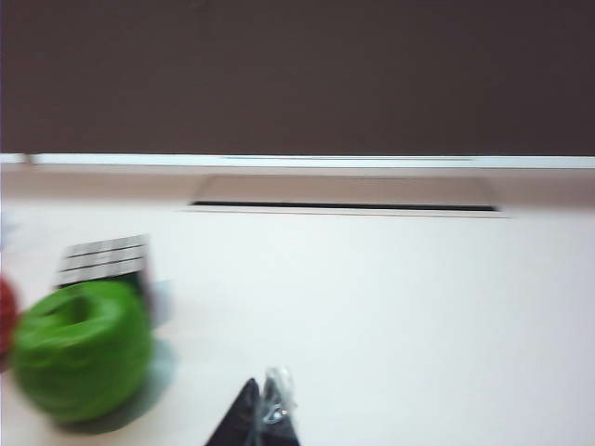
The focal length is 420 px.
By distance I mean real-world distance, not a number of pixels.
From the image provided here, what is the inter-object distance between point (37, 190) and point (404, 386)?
0.559m

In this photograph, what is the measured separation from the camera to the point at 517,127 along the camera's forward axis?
1.858 feet

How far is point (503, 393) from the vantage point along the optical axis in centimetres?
27.2

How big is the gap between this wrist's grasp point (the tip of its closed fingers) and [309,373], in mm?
207

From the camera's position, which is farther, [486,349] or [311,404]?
[486,349]

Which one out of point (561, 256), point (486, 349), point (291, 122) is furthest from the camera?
point (291, 122)

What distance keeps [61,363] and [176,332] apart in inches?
4.27

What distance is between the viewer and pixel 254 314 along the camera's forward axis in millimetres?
346

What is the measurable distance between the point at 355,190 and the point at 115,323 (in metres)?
0.366

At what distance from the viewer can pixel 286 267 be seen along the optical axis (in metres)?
0.404

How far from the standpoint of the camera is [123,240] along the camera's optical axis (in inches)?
13.62

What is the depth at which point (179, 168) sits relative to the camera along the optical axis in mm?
646

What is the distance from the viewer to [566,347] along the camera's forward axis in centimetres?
30.4

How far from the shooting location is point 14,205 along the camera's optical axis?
548 millimetres

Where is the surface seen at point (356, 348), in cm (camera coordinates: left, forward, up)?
(-3.9, 30.9, -9.3)

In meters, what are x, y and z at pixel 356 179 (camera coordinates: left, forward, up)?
(-0.074, 0.581, 0.058)

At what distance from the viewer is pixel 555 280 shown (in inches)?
14.66

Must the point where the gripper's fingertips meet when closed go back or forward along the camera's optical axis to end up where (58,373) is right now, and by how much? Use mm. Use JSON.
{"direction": "forward", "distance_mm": 132}

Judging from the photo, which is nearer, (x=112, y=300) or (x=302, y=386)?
(x=112, y=300)

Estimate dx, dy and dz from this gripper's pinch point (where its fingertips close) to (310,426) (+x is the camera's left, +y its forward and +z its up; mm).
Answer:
(-14, 160, -86)

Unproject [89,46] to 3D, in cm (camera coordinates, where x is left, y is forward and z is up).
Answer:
(28.5, 56.7, 23.3)

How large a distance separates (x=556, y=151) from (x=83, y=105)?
66.4cm

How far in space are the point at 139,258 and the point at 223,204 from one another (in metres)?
0.214

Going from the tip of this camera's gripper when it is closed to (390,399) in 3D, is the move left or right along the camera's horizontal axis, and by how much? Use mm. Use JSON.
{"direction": "right", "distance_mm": 64}

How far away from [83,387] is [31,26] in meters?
0.536

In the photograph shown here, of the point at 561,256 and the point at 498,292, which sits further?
the point at 561,256

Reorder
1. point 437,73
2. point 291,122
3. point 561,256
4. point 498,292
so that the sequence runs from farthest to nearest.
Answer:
1. point 291,122
2. point 437,73
3. point 561,256
4. point 498,292
